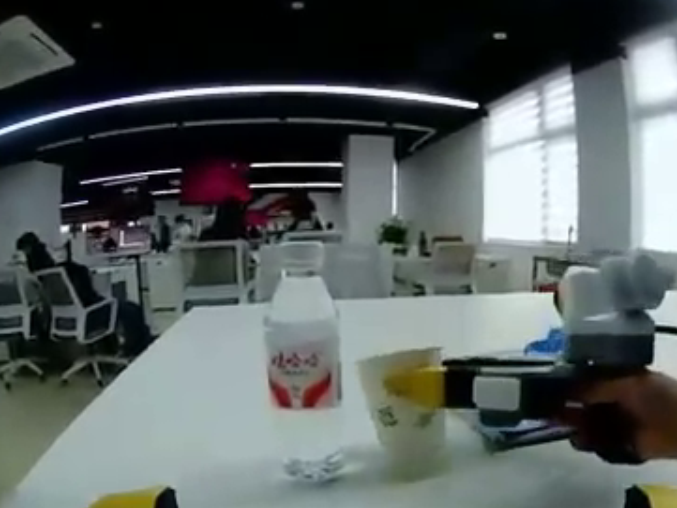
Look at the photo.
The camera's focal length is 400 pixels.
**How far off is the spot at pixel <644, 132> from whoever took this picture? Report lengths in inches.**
91.7 inches

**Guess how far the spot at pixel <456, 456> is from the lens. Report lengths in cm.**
29.4 centimetres

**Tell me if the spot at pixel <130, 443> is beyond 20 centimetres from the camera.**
Yes

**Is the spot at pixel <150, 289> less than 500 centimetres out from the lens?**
Yes

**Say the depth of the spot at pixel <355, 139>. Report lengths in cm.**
554.6 centimetres

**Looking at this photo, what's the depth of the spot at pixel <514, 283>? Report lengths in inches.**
140.6 inches

